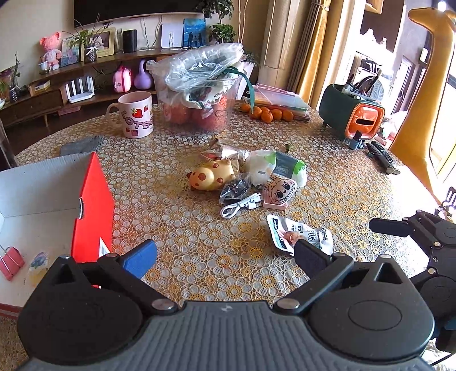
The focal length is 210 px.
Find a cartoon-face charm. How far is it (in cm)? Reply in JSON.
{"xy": [281, 188], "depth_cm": 34.5}
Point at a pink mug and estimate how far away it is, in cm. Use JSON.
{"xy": [135, 104], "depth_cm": 40.6}
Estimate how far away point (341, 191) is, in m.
0.409
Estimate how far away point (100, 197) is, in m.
0.254
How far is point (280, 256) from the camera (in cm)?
29.2
